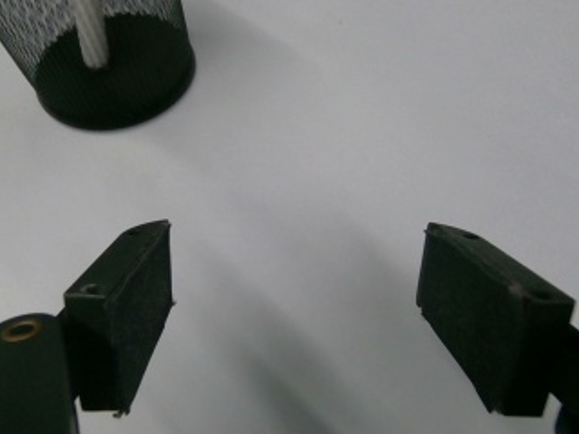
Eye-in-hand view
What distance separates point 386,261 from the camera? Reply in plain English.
Judging by eye, point 386,261 is 6.3 inches from the camera.
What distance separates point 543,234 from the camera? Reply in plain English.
Judging by eye, point 543,234 is 6.7 inches from the camera.
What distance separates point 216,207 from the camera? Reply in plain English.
Judging by eye, point 216,207 is 6.7 inches from the camera.
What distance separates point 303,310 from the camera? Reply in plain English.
Judging by eye, point 303,310 is 5.9 inches from the camera.
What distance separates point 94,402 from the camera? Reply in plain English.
Judging by eye, point 94,402 is 2.6 inches from the camera.
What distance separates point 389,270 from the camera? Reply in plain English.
Judging by eye, point 389,270 is 6.2 inches from the camera.
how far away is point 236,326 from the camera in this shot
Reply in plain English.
In camera coordinates, point 236,326 has a depth of 5.7 inches.
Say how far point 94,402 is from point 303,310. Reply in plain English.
In the real scene, point 94,402 and point 303,310 are separated by 3.6 inches, point to point.
